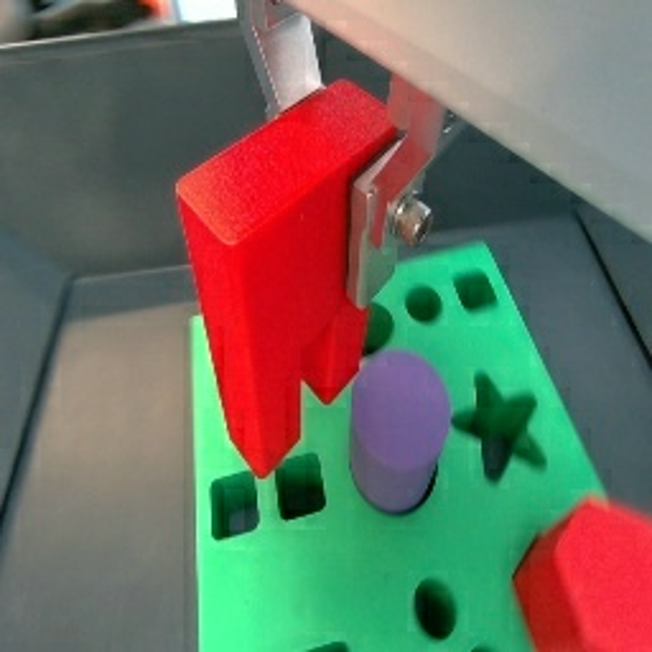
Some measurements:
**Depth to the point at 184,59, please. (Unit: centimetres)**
29.6cm

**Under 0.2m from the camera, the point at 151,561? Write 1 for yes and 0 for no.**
0

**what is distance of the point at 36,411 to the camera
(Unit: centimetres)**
31.7cm

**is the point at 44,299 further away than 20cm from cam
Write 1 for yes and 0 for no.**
1

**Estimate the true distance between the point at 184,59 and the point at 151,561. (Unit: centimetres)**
27.1cm

